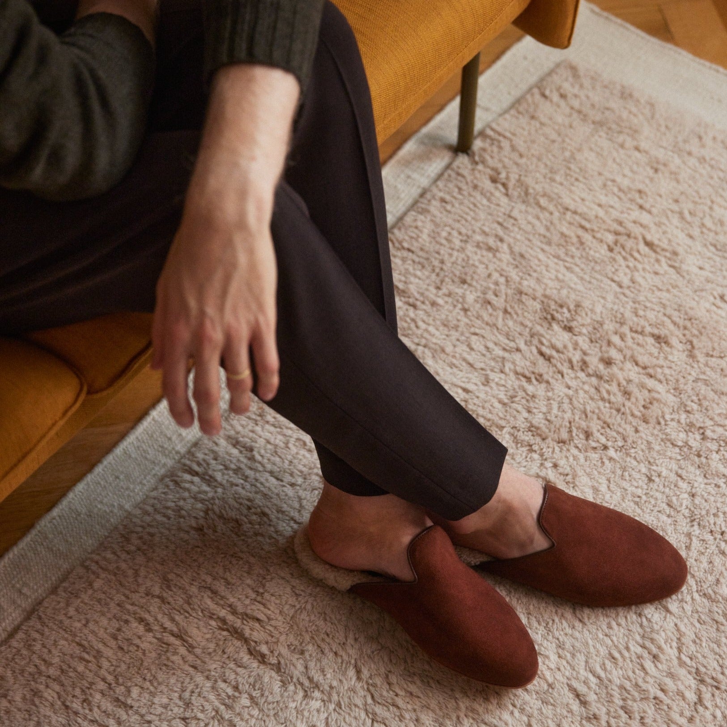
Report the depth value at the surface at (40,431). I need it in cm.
89
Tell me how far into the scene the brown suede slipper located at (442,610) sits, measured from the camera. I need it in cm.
101
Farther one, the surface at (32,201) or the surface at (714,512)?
surface at (714,512)
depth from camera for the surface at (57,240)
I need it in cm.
81
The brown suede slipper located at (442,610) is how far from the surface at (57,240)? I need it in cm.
49
